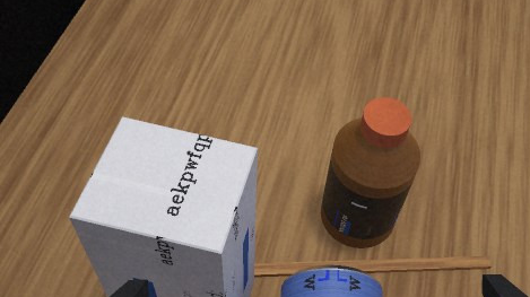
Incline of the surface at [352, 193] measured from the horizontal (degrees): 90 deg
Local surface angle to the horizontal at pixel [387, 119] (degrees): 0 deg
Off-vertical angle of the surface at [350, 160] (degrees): 34 deg
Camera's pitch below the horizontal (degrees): 55 deg
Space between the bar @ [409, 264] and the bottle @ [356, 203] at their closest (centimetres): 1.1 centimeters
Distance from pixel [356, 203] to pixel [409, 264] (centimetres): 7.6 centimeters
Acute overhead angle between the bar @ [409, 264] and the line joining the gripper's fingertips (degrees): 4 deg
